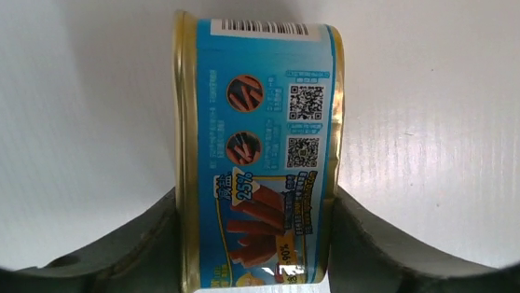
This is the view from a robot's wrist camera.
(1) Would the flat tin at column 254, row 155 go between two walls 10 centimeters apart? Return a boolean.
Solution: True
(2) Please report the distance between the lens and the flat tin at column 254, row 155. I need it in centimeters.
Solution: About 10.7 centimeters.
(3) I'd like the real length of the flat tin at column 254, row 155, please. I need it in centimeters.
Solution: About 8.2 centimeters, I think.
